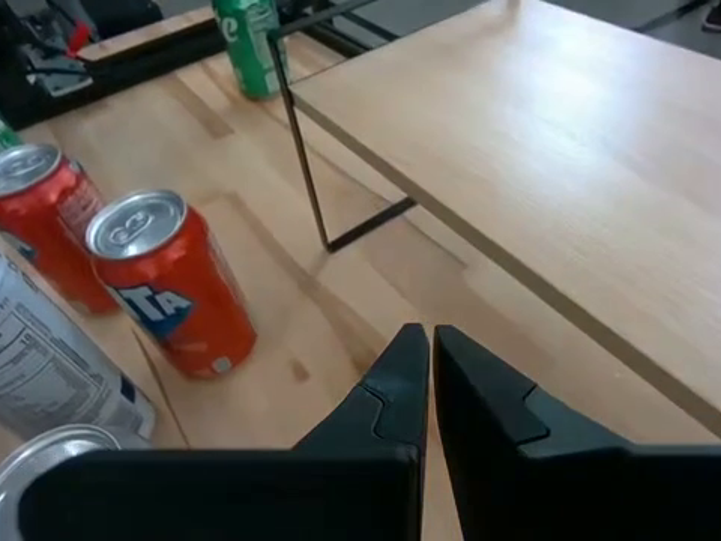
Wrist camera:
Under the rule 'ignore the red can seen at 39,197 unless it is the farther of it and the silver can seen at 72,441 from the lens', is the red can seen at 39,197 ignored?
no
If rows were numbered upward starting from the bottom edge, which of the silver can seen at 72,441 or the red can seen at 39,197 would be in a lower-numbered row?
the silver can
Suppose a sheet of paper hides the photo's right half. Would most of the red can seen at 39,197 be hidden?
no
